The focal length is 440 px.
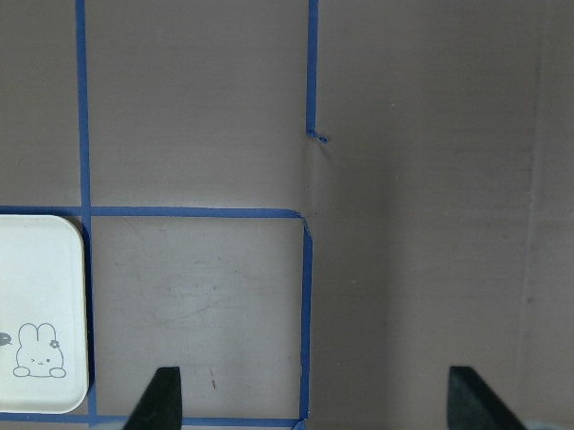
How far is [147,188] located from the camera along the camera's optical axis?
18.51 inches

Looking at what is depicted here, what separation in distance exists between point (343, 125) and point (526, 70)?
0.650ft

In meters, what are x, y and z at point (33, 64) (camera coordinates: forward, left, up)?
(0.457, 0.265, 0.157)

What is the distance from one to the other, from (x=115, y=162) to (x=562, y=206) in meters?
0.481

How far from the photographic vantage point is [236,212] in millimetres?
473

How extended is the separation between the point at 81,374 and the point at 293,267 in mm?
264

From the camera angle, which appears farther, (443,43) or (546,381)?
(546,381)

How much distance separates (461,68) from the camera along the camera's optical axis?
0.459m

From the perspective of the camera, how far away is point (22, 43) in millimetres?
455

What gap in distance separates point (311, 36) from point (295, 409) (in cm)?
40.7

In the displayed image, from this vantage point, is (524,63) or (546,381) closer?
(524,63)

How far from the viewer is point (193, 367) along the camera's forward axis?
490 mm

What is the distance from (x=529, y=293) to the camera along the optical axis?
1.583ft

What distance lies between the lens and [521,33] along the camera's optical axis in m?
0.456

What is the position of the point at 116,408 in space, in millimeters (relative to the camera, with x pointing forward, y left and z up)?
(495, 194, -220)

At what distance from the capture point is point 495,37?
456 mm

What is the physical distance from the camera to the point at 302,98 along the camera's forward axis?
461 mm

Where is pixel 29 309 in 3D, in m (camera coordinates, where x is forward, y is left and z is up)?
(0.481, 0.283, -0.104)

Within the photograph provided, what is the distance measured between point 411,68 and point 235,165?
0.688 ft

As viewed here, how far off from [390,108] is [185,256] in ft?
0.887
